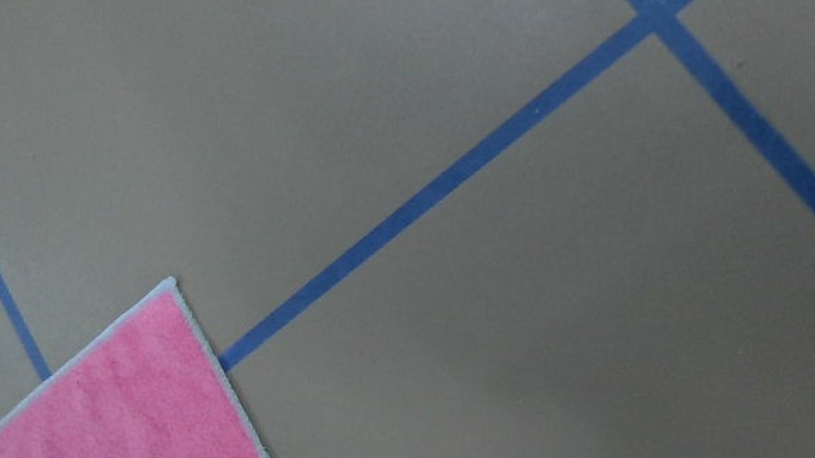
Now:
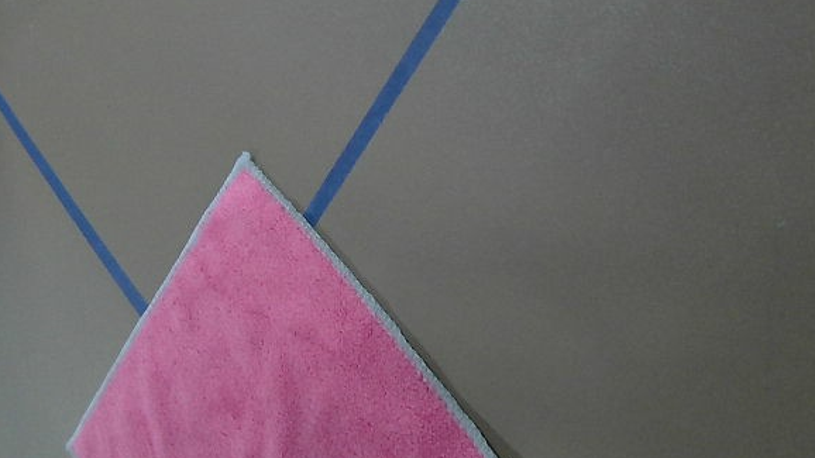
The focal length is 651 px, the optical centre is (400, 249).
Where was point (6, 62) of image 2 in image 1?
out of view
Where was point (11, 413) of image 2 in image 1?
out of view
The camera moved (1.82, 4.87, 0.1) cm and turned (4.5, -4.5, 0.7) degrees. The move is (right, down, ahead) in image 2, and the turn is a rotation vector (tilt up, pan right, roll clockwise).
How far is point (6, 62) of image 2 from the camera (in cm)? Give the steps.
In image 1: out of view, so can't triangulate
Depth ≈ 50.4 cm
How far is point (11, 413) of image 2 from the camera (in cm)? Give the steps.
In image 1: out of view, so can't triangulate
Depth ≈ 47.3 cm
